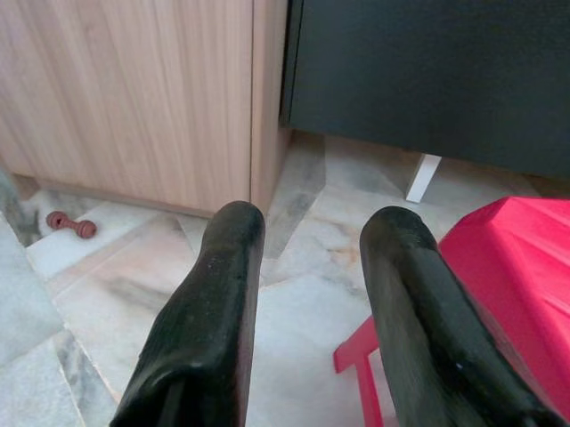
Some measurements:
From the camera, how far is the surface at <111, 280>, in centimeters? 74.3 centimeters
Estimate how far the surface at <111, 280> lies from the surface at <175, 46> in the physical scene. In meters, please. 0.484 meters
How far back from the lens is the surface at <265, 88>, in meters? 0.577 meters
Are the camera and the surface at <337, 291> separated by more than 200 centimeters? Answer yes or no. no
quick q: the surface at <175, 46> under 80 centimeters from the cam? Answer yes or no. yes
